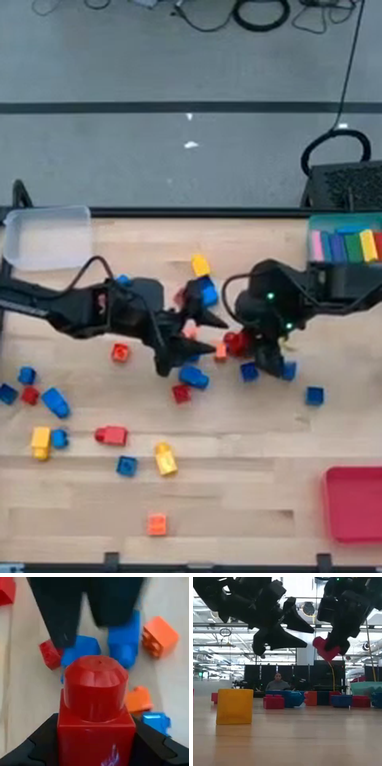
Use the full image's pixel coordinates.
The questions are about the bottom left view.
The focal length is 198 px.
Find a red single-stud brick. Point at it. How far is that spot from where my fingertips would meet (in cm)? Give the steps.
Where the fingertips would meet: pixel (90, 721), depth: about 10.9 cm
Red single-stud brick: pixel (95, 720), depth: about 8.0 cm
Forward = object depth - fingertip depth = 8.0 - 10.9 = -2.9 cm
Right of the fingertips: about 0.0 cm
Down from the fingertips: about -0.5 cm
Distance = sqrt(forward^2 + right^2 + down^2) = sqrt((-2.9)^2 + 0.0^2 + (-0.5)^2) = 2.9 cm
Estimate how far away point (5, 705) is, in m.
0.27
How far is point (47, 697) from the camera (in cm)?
24.9
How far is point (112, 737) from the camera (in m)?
0.08
